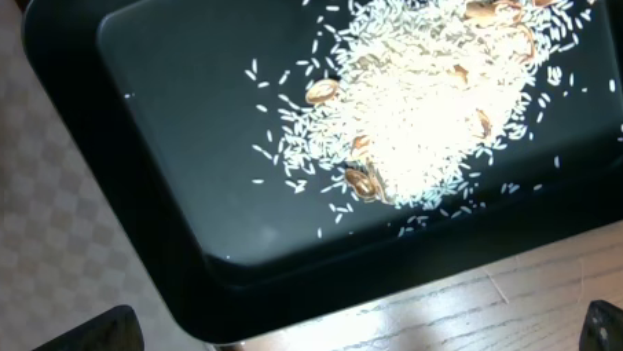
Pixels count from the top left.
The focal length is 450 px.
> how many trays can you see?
there's just one tray.
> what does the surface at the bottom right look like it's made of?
wood, or something with a wood grain look
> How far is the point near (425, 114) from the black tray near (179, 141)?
It's about 0.133 m.
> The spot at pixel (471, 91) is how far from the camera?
I'd estimate 0.222 m.
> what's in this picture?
a black tray holding a brightly lit pile of what looks like white rice with some brown shell-like bits mixed in, with a wood-look surface and a checkered one around it.
